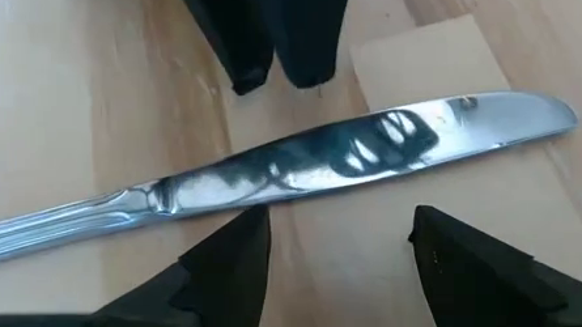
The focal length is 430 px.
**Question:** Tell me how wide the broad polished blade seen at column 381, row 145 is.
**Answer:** 1.9 cm

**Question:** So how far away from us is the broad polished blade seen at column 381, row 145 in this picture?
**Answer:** 12.2 cm

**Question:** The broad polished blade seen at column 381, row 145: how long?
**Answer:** 12.0 cm

